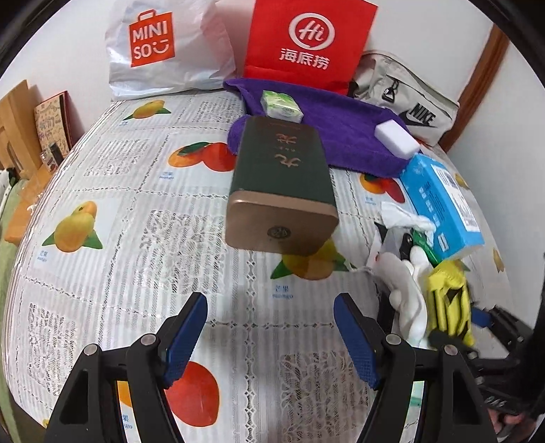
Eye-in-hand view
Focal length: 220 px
depth of the small green tissue pack at x=280, y=106	28.7 cm
camera depth of the plush toy at x=405, y=287	14.7 cm
farther of the dark green tin at x=281, y=185 and the white sponge at x=396, y=138	The white sponge
distance from camera to the fruit-print tablecloth at x=116, y=242	15.9 cm
point x=367, y=273 or point x=231, y=233 farther away	Point x=367, y=273
camera-nearest of the purple towel at x=338, y=132 and the pouch at x=447, y=298	The pouch
distance camera to point x=194, y=105	31.2 cm
farther item, point x=299, y=106 vs point x=236, y=418	Point x=299, y=106
